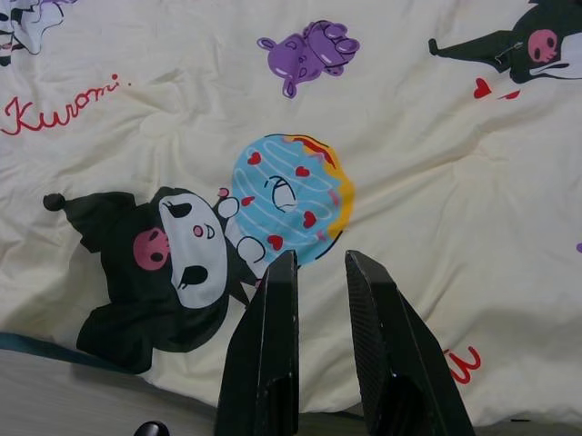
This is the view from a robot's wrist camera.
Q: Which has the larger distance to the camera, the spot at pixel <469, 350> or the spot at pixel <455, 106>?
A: The spot at pixel <455, 106> is farther.
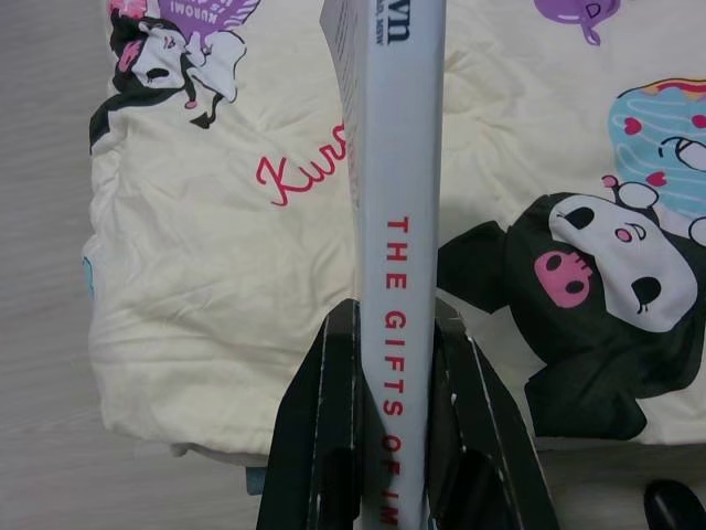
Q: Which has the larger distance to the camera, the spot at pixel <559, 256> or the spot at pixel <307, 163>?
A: The spot at pixel <307, 163> is farther.
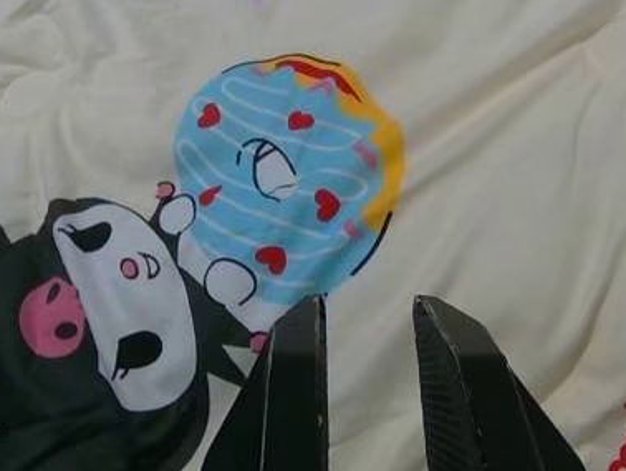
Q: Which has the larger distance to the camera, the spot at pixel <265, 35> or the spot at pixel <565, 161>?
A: The spot at pixel <265, 35> is farther.
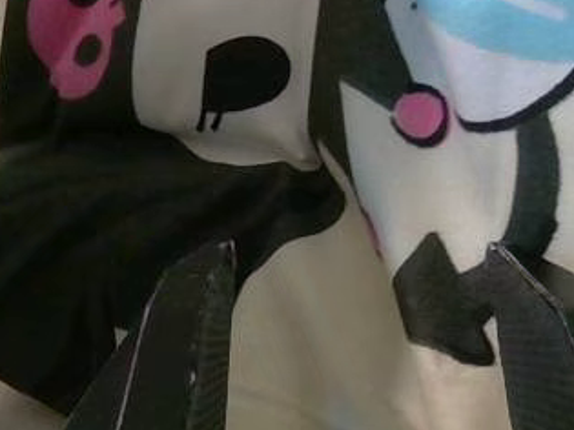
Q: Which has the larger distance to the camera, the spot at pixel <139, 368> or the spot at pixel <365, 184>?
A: The spot at pixel <365, 184> is farther.
